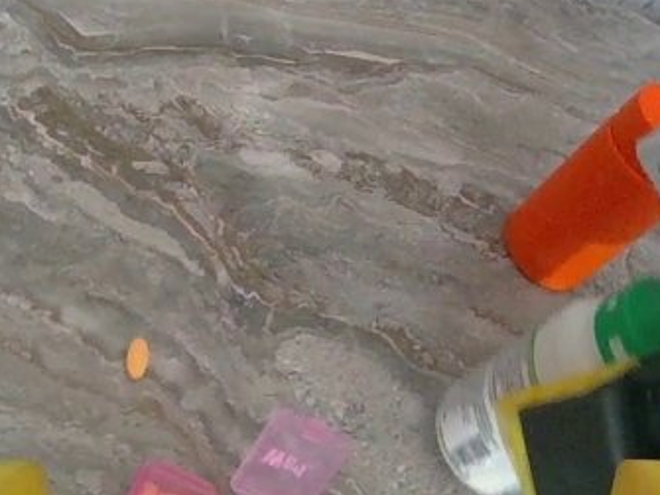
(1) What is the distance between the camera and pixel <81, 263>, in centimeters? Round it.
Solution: Depth: 31 centimeters.
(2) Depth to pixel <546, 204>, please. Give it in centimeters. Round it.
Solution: The depth is 39 centimeters.
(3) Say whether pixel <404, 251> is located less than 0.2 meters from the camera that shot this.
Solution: no
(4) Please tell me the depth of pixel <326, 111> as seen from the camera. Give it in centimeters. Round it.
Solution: I'd say 42 centimeters.
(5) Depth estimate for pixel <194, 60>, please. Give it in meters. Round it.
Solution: The depth is 0.40 meters.
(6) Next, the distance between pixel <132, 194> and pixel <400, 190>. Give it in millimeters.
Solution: It's about 143 millimeters.
